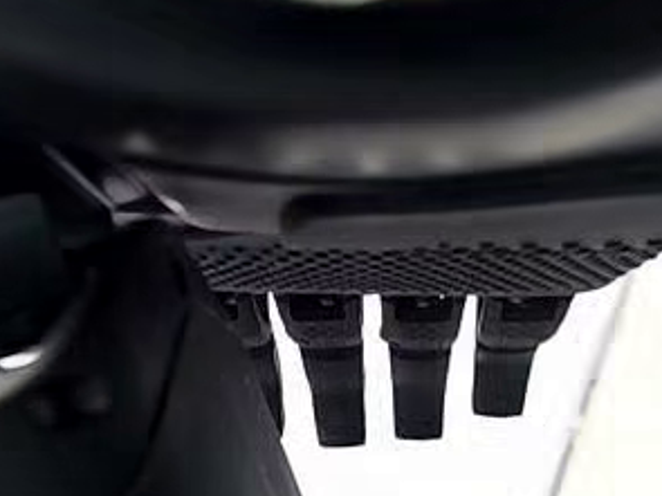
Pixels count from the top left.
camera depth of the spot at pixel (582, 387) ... 24.5 in
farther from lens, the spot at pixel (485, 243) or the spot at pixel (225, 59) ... the spot at pixel (485, 243)
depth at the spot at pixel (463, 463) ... 24.1 in
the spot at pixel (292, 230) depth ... 2.6 in
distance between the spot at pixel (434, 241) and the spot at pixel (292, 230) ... 0.6 in
